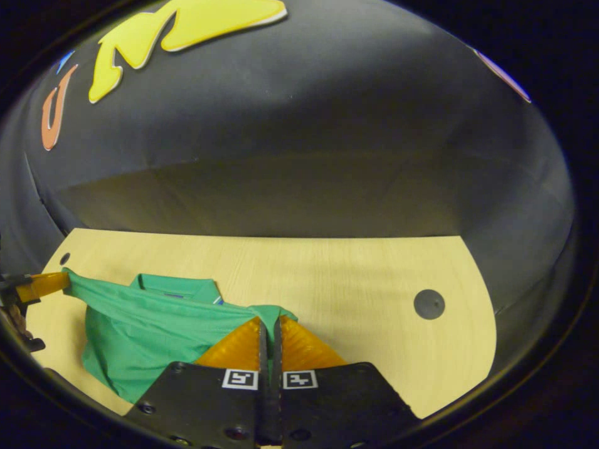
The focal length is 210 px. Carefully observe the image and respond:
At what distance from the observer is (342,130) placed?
0.172 meters

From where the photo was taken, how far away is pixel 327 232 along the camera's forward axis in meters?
0.316

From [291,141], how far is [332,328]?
0.236 metres

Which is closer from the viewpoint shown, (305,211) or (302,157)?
(302,157)

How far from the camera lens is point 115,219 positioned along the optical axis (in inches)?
12.01

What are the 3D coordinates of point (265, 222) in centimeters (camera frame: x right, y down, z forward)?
(-5.1, -0.4, 29.9)

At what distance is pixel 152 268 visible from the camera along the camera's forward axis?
27.1cm

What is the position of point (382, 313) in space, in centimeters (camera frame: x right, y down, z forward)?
(10.9, 12.5, 21.6)

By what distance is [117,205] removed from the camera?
0.267 metres

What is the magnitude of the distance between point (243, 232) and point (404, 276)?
26.9 cm

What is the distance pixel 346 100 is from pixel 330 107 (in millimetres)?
18

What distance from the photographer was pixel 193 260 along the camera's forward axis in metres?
0.291

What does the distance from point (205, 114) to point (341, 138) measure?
139 millimetres

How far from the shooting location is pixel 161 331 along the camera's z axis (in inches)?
6.64

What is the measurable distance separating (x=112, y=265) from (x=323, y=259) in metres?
0.411

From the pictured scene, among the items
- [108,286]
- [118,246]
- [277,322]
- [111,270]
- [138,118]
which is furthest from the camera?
[118,246]

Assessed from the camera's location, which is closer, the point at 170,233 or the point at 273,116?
the point at 273,116

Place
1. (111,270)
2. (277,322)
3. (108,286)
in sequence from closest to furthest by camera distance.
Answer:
(277,322) < (108,286) < (111,270)

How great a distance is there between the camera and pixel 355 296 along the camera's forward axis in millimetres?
241

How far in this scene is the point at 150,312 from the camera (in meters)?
0.184

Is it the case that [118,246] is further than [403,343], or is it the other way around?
[118,246]

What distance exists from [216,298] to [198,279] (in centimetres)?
4.7

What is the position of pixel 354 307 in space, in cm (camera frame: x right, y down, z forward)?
(7.3, 11.7, 22.7)
